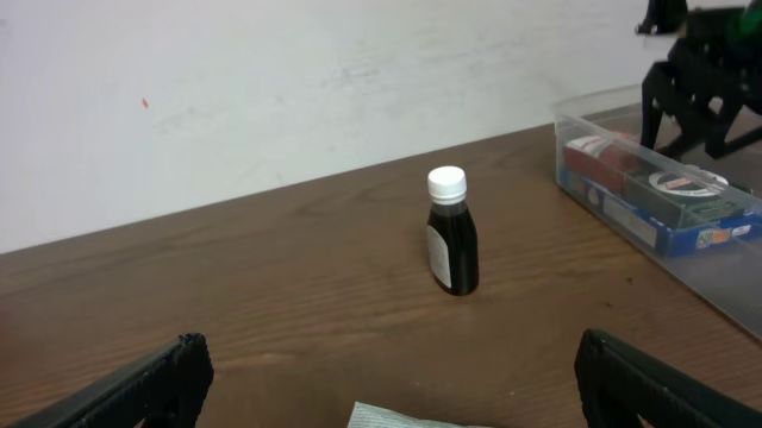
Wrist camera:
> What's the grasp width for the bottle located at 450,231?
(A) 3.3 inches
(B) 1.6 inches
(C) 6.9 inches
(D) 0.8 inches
(B)
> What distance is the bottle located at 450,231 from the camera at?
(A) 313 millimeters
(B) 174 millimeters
(A)
